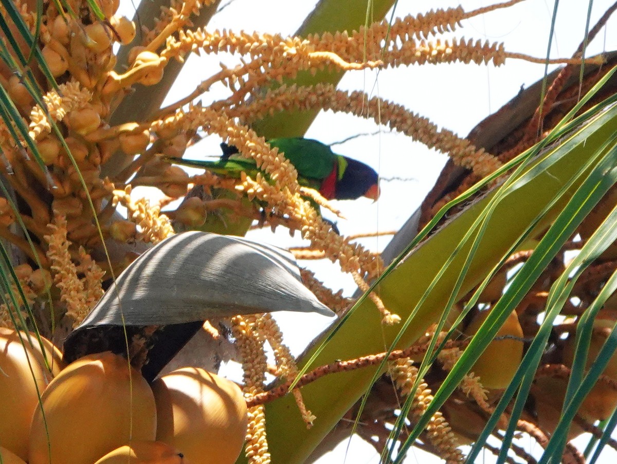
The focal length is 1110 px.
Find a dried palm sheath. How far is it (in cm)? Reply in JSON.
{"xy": [188, 296], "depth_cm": 132.4}
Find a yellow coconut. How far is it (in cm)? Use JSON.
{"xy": [498, 352], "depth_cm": 168.1}
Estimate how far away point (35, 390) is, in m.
1.343
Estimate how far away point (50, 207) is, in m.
1.593
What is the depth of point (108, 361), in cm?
134.4
